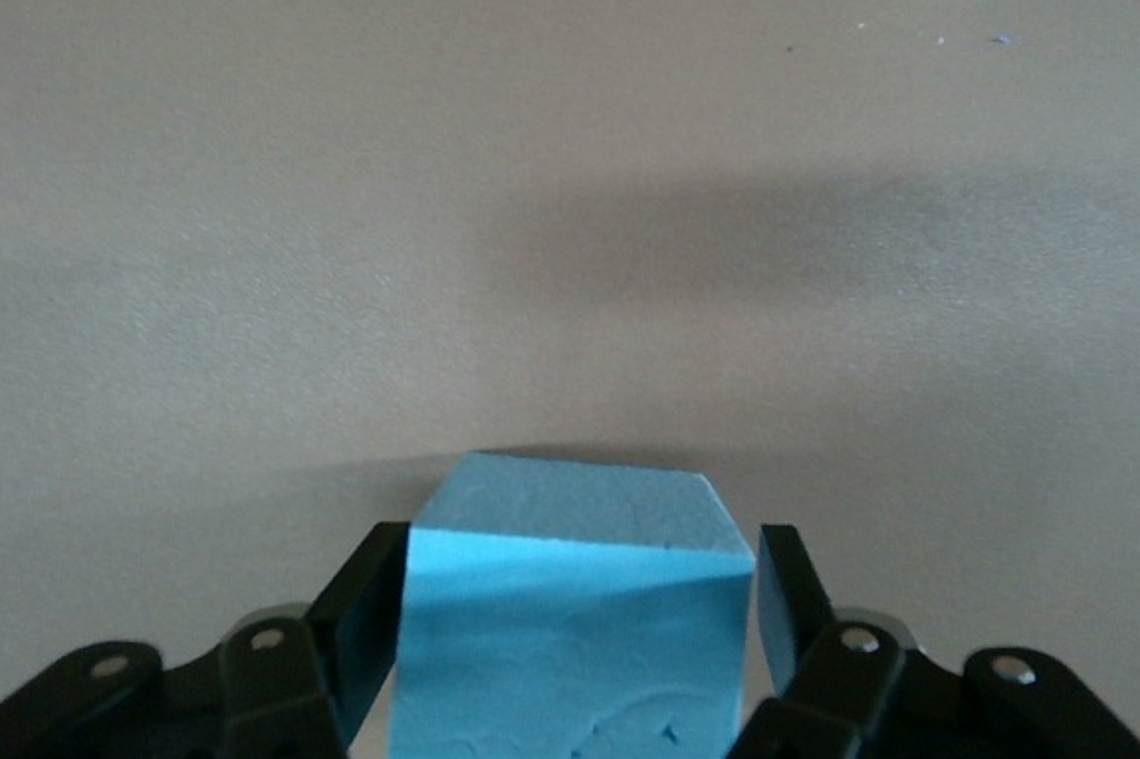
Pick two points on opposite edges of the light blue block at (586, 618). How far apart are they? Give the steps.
Physical size ≈ 5.8 cm
Opposite edges: (402, 602), (744, 633)
Size in the image = √((744 − 402)² + (633 − 602)²) = 343 px
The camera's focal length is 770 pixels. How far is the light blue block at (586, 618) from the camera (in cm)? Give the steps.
Distance from the camera = focal length × physical size ÷ size in the image = 770 × 5.8 ÷ 343 = 13.0 cm
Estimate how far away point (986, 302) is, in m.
0.20
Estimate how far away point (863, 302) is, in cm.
19.3
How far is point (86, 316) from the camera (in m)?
0.18
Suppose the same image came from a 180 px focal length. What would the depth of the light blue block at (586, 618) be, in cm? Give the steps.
Distance from the camera = focal length × physical size ÷ size in the image = 180 × 5.8 ÷ 343 = 3.0 cm
